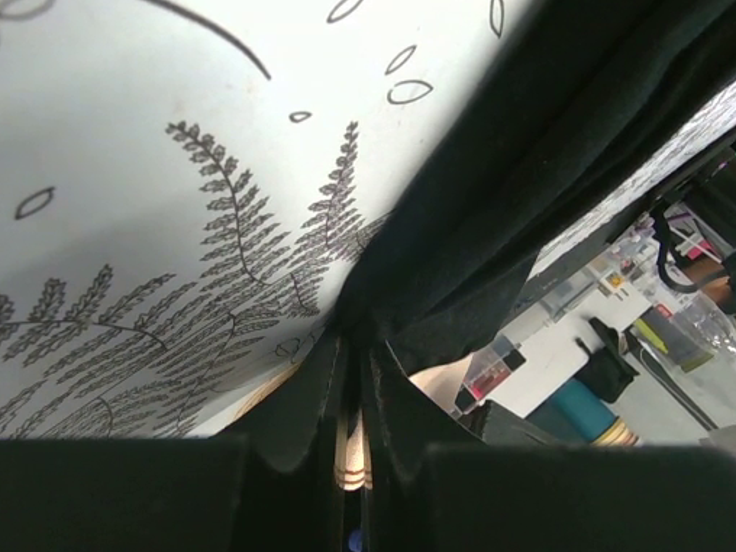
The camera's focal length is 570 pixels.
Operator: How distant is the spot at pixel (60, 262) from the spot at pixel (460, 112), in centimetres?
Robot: It's about 6.7 cm.
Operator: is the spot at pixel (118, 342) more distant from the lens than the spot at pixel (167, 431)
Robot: No.
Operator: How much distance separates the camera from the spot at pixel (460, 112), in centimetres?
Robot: Depth: 9.7 cm.
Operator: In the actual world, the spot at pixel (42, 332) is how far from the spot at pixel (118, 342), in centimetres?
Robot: approx 1.5 cm
